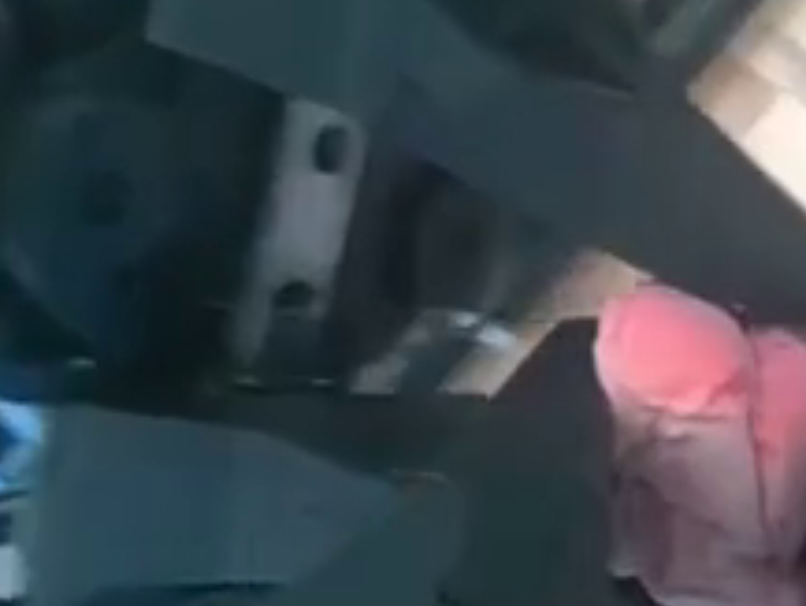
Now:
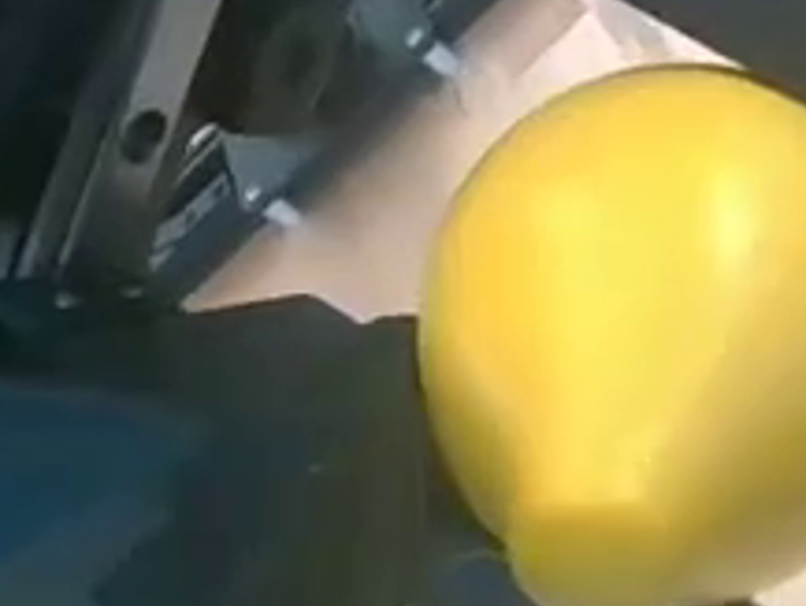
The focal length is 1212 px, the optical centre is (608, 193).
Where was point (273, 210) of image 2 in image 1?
[484, 333]
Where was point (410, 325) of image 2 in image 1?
moved
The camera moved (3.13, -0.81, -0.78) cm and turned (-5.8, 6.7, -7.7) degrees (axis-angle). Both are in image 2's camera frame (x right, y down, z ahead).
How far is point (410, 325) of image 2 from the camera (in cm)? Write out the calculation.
Same point in image 1: it moved, so can't triangulate
Depth by eye ≈ 10.4 cm
